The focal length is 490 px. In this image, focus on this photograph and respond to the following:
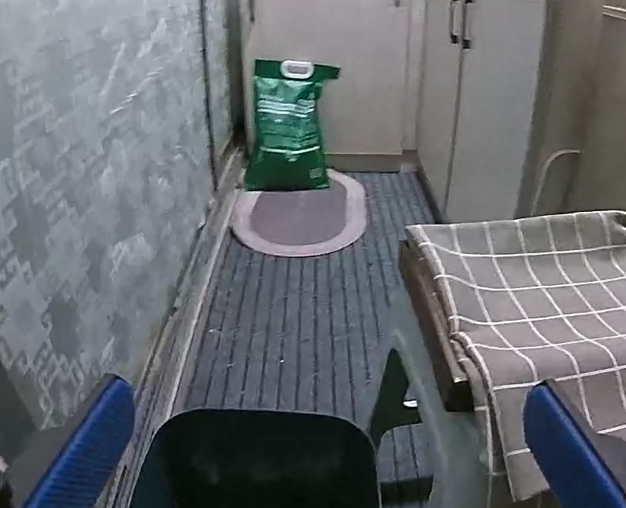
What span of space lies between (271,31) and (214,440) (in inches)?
51.33

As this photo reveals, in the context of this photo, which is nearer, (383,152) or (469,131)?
(469,131)

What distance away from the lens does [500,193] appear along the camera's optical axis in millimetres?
865

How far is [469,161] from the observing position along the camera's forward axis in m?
1.05

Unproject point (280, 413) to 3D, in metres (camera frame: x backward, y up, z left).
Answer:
(-0.476, -0.162, 0.033)

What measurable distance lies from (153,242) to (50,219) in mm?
334

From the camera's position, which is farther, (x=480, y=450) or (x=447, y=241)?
(x=447, y=241)

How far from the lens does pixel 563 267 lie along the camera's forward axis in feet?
1.33

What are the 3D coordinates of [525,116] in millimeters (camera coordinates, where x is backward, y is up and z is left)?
(-724, 225, -348)

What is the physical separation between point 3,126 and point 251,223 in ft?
3.39

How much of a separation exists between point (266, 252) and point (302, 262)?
0.338ft

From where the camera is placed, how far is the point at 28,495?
6.7 cm

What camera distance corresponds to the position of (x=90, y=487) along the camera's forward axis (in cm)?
8.5

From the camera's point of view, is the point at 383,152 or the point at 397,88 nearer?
the point at 397,88

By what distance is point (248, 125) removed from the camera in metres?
1.61

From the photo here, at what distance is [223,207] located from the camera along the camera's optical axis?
4.230 feet

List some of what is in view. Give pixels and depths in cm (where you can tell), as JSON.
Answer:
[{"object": "oval mat", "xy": [300, 222], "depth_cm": 139.4}, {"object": "cloth-covered stool", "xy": [593, 321], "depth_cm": 34.0}, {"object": "green sack", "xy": [288, 127], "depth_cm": 149.0}, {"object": "frosted sliding glass door", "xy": [52, 99]}]

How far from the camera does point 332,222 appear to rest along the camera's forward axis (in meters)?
1.39
